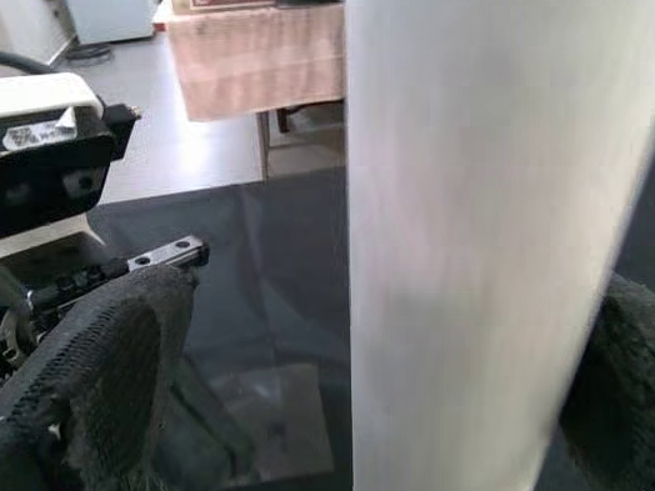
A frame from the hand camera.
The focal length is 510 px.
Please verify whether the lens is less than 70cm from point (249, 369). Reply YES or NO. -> YES
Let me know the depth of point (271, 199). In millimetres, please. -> 460
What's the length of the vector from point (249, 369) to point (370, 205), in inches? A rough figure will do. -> 11
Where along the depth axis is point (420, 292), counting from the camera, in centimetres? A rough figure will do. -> 6
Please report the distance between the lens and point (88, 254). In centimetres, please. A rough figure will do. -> 19
